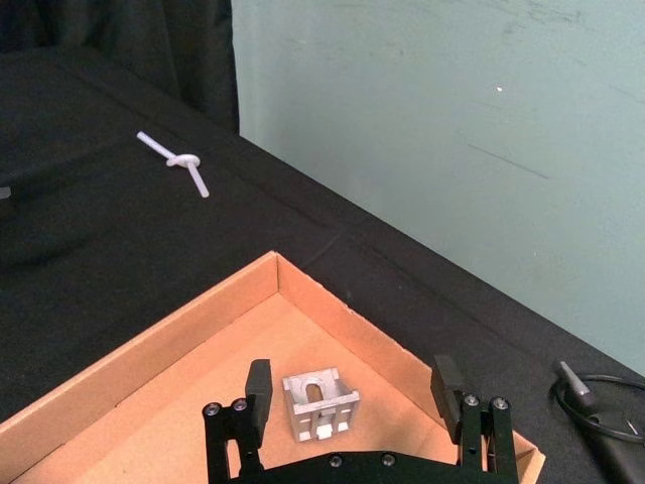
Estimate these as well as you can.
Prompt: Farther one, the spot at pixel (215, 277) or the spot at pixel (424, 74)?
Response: the spot at pixel (424, 74)

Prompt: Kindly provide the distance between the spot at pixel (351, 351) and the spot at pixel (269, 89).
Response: 68.0 centimetres

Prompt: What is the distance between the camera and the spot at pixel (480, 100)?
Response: 55.0 centimetres

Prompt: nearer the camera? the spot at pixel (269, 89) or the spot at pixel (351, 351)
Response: the spot at pixel (351, 351)

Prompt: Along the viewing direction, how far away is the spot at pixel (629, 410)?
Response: 24.2 centimetres

